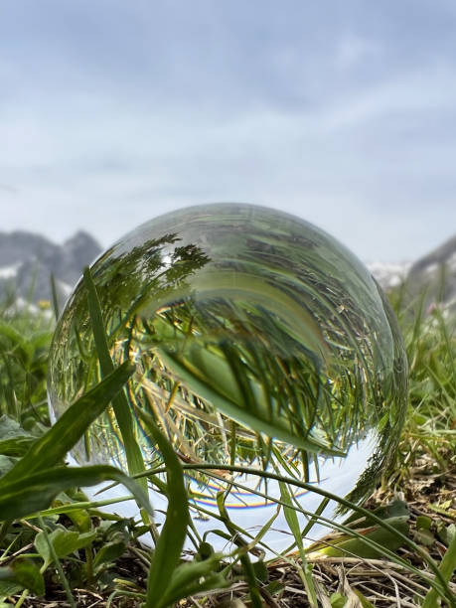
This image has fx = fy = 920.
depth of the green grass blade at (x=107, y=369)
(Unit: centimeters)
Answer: 18.4 cm
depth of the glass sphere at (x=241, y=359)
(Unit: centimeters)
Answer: 19.8 cm
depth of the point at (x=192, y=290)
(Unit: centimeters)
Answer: 20.6 cm
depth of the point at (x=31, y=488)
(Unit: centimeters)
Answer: 15.9 cm
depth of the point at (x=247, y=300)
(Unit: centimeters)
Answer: 20.3 cm
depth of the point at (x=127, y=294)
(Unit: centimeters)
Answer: 21.2 cm
